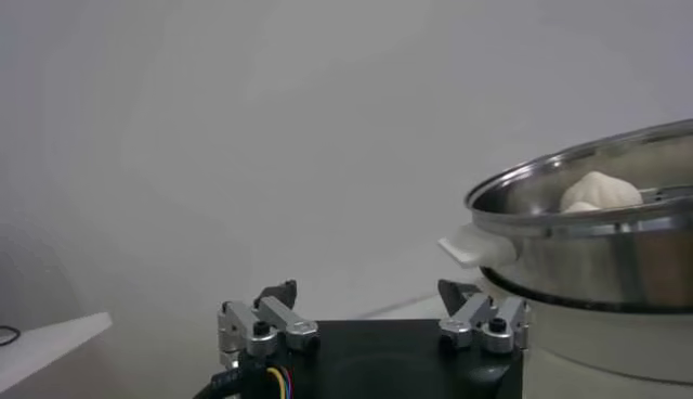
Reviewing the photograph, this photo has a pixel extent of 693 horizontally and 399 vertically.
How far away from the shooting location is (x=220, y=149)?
63.1 centimetres

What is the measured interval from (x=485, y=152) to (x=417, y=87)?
0.562 ft

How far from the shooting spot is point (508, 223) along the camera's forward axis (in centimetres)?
28.4

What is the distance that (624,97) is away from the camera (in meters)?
0.635

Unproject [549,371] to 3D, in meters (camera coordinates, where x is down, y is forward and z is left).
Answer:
(0.146, 0.306, -0.173)

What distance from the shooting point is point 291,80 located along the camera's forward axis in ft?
2.024

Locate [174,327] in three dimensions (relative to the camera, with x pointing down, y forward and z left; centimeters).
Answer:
(24.2, 68.7, 34.1)

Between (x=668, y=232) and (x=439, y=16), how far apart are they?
0.524m

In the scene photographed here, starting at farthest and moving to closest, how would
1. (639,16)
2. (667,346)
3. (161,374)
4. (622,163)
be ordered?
(161,374), (639,16), (622,163), (667,346)

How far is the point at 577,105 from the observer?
2.087 feet

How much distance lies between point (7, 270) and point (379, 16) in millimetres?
823

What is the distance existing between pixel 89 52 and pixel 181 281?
427mm

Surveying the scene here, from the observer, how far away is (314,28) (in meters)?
0.606

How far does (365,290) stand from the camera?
26.89 inches

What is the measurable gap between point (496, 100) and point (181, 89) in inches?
21.82

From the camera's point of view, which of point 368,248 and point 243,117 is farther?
point 368,248

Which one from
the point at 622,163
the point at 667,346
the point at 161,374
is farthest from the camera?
the point at 161,374

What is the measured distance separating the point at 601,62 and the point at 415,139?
1.168ft

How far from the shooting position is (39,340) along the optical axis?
0.461 m

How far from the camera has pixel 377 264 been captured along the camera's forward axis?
0.676 m

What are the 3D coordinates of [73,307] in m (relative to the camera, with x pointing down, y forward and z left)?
(0.200, 0.675, 0.531)

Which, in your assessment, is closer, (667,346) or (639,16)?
(667,346)
